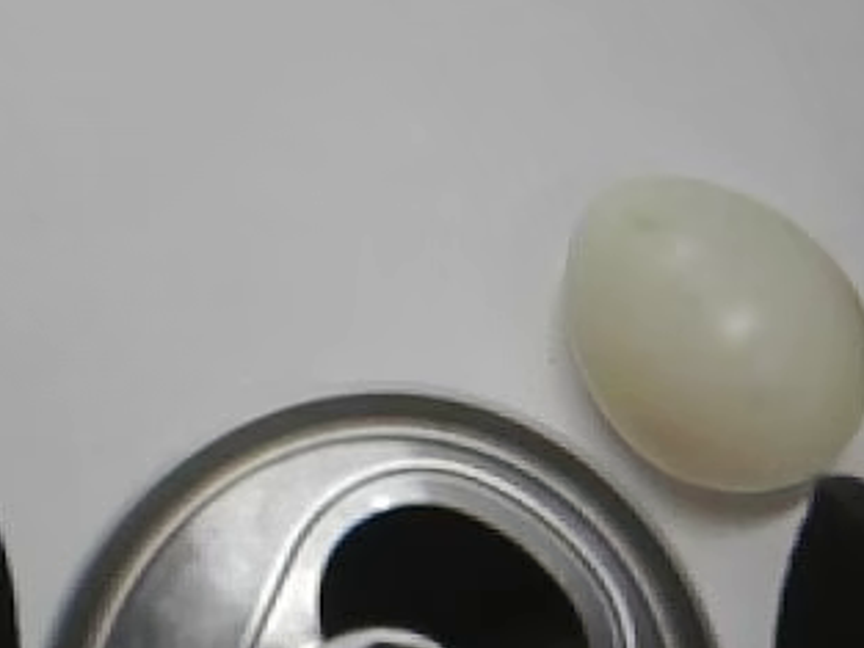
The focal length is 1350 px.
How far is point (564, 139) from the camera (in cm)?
26.7
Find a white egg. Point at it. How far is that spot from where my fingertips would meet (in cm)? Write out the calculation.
Where the fingertips would meet: pixel (404, 603), depth ≈ 12.1 cm
White egg: pixel (721, 329), depth ≈ 21.1 cm
Forward = object depth − fingertip depth = 21.1 − 12.1 = 9.0 cm
Right of the fingertips ≈ 4.9 cm
Down from the fingertips ≈ -2.4 cm
Distance = √(forward² + right² + down²) = √(9.0² + 4.9² + (-2.4)²) = 10.5 cm
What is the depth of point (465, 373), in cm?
25.3
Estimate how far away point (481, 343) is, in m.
0.254
